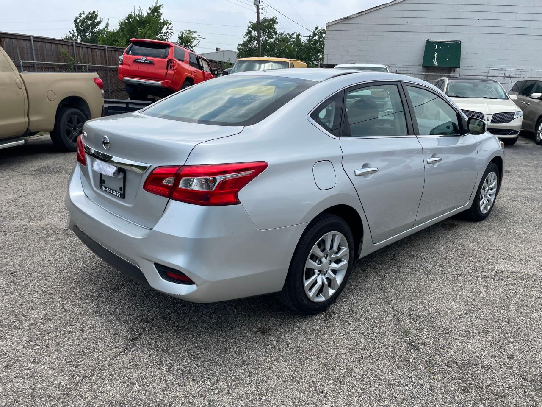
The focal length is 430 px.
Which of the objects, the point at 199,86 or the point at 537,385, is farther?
the point at 199,86

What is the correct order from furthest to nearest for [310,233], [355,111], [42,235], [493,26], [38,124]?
[493,26] → [38,124] → [42,235] → [355,111] → [310,233]

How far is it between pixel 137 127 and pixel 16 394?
5.11 ft

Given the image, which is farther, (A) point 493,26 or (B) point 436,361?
(A) point 493,26

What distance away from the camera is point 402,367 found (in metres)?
2.42

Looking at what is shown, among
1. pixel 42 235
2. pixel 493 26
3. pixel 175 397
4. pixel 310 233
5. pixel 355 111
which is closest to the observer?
pixel 175 397

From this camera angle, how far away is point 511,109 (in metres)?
10.2

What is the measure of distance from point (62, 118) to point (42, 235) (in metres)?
3.89

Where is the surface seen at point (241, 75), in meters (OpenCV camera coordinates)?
(-0.24, -1.03, 3.48)

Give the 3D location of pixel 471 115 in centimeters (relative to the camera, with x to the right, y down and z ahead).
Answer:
(449, -195, 965)

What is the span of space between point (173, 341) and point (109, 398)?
1.69ft

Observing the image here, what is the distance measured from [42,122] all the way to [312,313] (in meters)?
5.93

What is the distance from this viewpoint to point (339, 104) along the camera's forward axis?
116 inches

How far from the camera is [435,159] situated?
3.65 m

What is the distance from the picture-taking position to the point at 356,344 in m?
2.61

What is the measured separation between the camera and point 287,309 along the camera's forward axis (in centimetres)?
295

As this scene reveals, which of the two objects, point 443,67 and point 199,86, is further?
point 443,67

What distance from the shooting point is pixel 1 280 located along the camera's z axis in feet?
10.4

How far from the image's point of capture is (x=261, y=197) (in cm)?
231

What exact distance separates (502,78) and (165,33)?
20932mm

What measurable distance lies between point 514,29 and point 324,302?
73.8 feet

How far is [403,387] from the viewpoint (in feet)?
7.44

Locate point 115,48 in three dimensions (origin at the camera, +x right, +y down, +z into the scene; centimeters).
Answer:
(-683, -683, 1900)
